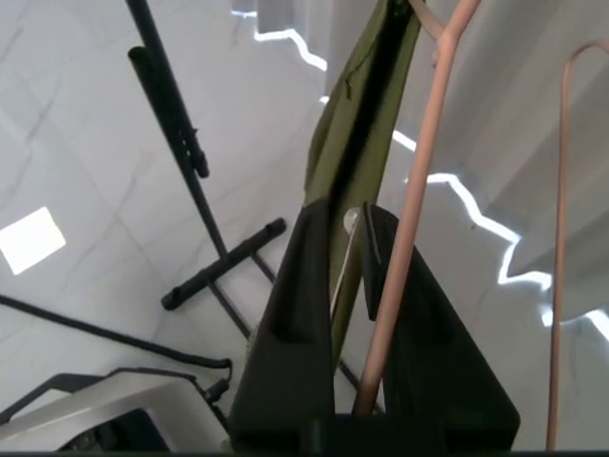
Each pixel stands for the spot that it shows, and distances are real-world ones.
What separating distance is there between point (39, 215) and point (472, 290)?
1.236m

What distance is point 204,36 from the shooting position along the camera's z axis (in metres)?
1.467

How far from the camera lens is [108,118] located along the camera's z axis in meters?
1.319

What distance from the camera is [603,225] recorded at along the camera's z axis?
0.849 m

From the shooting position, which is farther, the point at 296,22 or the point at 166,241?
the point at 296,22

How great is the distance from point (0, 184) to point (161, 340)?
0.700 metres

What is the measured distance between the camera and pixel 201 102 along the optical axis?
135.1 centimetres

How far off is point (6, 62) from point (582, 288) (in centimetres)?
188.9

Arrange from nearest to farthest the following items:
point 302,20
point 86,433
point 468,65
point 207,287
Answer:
1. point 86,433
2. point 468,65
3. point 207,287
4. point 302,20

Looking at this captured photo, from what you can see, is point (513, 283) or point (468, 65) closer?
point (468, 65)

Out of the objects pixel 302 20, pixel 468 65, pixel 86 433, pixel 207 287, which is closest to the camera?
pixel 86 433

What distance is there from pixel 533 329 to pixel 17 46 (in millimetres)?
1887

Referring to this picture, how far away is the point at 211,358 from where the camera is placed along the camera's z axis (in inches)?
40.48

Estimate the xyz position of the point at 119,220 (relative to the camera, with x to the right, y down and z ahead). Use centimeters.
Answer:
(-52.7, -2.4, 117.8)

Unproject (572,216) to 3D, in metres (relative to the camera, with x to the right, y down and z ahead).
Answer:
(0.611, -0.027, 0.914)

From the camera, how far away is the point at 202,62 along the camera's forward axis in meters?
1.419

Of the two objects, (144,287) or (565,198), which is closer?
(565,198)

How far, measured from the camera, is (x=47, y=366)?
3.317ft

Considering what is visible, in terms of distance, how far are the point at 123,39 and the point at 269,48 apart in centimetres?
52.1

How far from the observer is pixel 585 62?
71.5cm

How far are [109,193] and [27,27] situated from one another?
79.6 cm

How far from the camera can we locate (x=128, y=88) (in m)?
1.371

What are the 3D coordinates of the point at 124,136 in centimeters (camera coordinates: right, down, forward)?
(-56.4, -29.0, 129.3)
